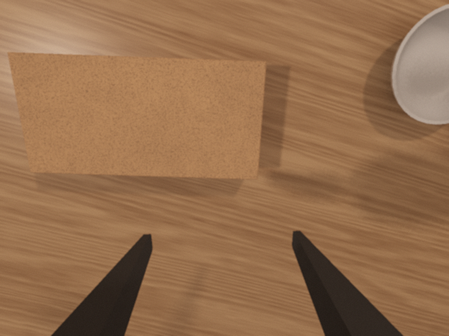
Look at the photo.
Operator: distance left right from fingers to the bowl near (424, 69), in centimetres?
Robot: Maybe 19.6 centimetres to the right.
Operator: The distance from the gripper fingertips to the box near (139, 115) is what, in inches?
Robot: I estimate 5.3 inches.
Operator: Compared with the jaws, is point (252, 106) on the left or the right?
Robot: Confirmed: right.
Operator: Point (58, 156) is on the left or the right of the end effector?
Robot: For point (58, 156), it's left.
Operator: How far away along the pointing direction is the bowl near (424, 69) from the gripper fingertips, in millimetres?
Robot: Looks like 138 millimetres.
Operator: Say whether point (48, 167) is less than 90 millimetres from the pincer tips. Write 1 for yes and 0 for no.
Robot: 0
